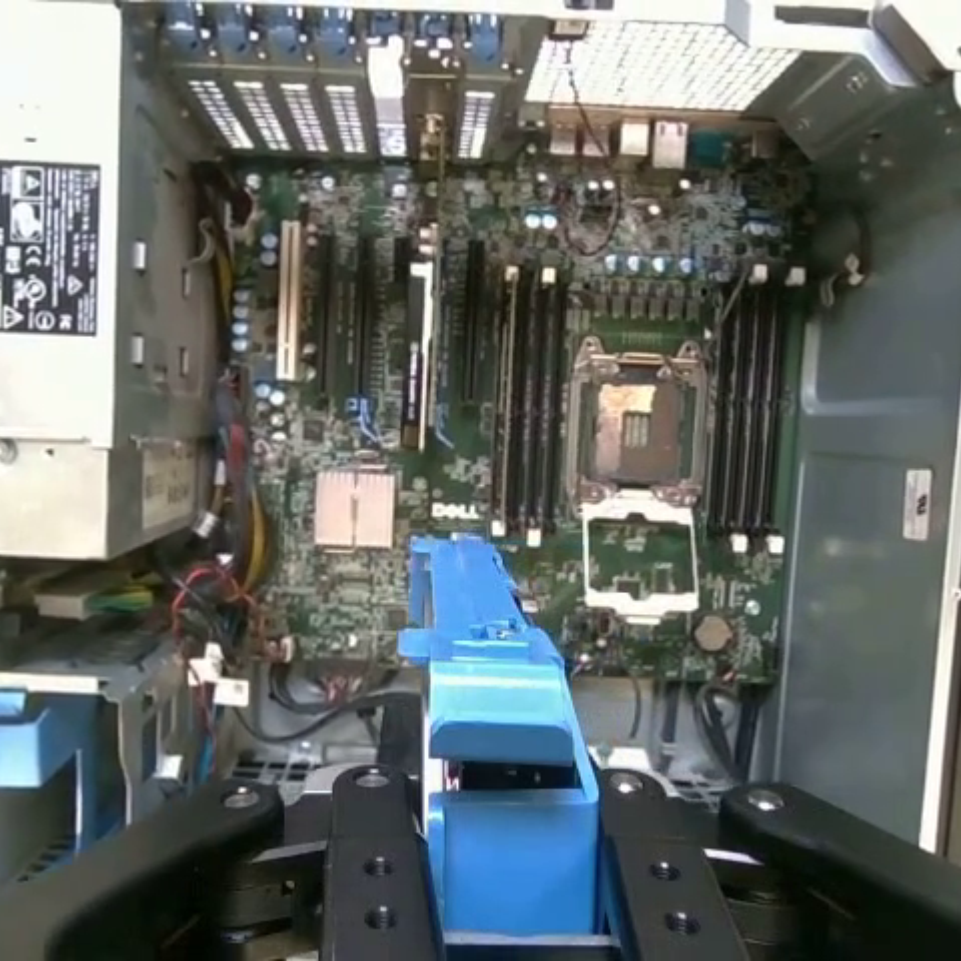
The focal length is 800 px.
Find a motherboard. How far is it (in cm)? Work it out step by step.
Position in the image: (535, 355)
Opposite edges: (248, 390), (791, 410)
Size in the image = √((791 - 248)² + (410 - 390)²) = 543 px
True size ≈ 30.8 cm
Depth = focal length × true size / size in the image = 800 × 30.8 / 543 = 45.4 cm
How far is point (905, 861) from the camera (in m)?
0.097
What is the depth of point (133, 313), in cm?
32.2
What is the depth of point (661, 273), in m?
0.444
